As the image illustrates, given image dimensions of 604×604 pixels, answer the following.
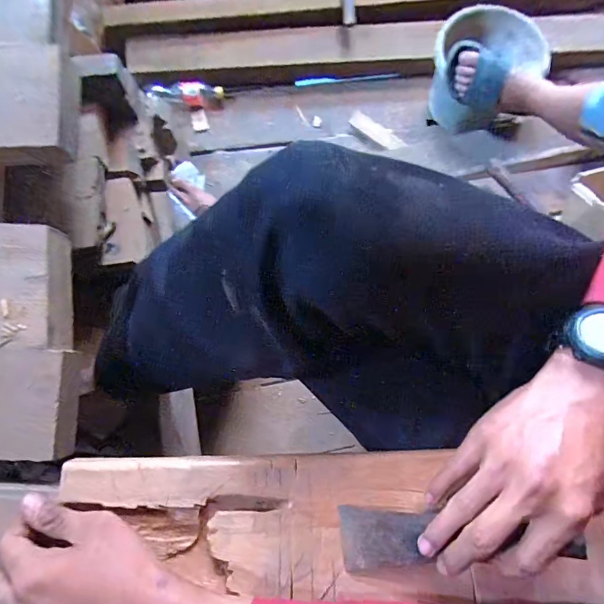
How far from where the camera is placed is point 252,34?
48.10 inches

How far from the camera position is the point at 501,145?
3.642 ft

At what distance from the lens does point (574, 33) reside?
3.601 ft

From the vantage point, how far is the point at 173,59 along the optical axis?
3.952ft

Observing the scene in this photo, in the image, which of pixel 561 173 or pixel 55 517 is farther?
pixel 561 173

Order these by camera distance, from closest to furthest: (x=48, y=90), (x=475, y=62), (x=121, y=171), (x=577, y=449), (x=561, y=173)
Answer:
(x=577, y=449), (x=48, y=90), (x=121, y=171), (x=561, y=173), (x=475, y=62)

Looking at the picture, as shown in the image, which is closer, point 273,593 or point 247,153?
point 273,593

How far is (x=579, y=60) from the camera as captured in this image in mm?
1138

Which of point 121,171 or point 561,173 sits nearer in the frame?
point 121,171

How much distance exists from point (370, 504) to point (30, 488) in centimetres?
29.0

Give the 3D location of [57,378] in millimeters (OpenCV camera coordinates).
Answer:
(-218, 68, 351)

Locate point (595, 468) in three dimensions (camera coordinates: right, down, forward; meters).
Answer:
(0.190, 0.108, 0.255)

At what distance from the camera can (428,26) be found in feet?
3.94

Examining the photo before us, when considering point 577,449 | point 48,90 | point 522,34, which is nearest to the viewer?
point 577,449

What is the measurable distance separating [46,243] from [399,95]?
1.14 meters

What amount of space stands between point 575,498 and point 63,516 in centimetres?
35.4

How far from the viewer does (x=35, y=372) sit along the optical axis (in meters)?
0.35

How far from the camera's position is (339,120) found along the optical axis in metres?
1.19

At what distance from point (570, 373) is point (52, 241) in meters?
0.46

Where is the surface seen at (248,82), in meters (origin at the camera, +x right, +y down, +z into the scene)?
(-0.163, -0.664, 1.194)

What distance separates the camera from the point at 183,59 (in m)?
1.22

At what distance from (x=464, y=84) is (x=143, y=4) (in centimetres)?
94.3

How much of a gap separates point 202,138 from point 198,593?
44.43 inches
